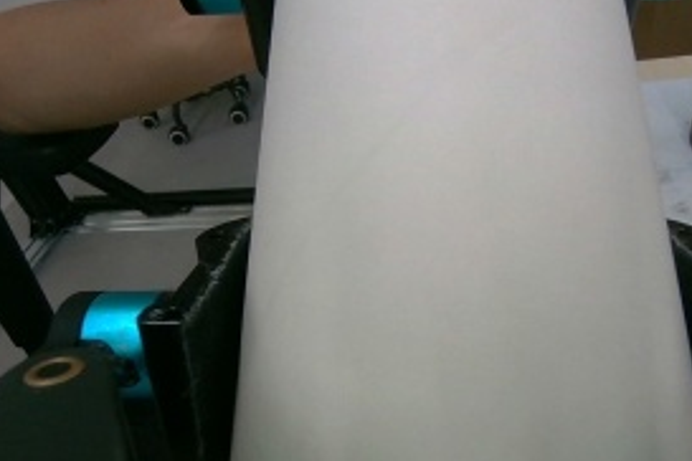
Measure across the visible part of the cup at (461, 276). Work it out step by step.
Actual span ≈ 6.4 cm
Edges: (249, 276), (675, 276)
Apparent span = 675 − 249 = 426 px
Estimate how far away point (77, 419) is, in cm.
6.2
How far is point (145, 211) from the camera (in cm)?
155.9
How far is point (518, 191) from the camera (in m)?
0.074
